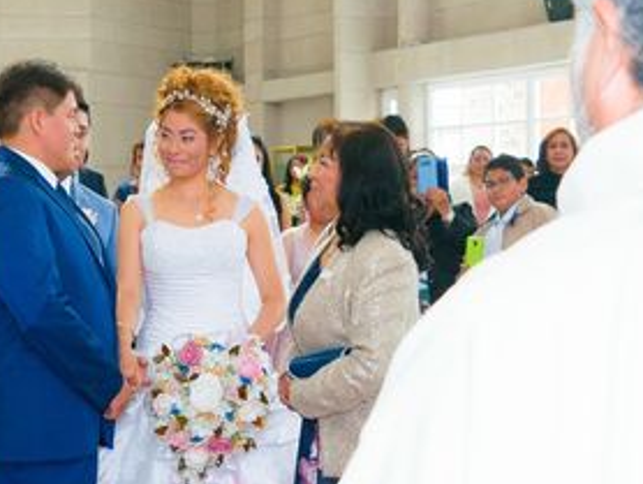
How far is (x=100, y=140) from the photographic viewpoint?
641 inches

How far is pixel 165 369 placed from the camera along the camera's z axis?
13.2 feet

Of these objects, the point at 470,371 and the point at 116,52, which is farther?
the point at 116,52

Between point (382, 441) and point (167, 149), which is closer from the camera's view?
point (382, 441)

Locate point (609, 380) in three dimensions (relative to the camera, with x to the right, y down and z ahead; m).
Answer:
(0.26, 0.13, 1.22)

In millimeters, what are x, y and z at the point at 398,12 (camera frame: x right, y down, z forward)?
(902, -2705, 15660)

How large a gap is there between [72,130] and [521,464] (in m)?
2.80

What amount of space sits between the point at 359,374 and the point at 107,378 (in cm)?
76

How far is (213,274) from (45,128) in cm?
84

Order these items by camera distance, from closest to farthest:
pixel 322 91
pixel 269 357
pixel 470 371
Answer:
pixel 470 371, pixel 269 357, pixel 322 91

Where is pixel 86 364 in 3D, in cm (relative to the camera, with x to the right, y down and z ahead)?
(-66, 35, 366)

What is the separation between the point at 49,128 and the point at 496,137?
1150 cm

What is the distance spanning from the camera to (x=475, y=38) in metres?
14.6

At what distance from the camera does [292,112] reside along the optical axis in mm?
16795

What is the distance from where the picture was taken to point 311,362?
3.60 meters

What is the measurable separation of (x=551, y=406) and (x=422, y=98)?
47.0 ft

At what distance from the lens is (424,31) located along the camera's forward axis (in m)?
15.5

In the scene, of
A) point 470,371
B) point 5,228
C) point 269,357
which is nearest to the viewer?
point 470,371

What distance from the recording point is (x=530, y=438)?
122 cm

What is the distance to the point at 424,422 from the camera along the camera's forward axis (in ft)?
4.17

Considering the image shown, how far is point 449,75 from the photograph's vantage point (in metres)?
14.9

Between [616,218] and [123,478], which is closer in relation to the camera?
[616,218]

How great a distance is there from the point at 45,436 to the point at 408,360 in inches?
100
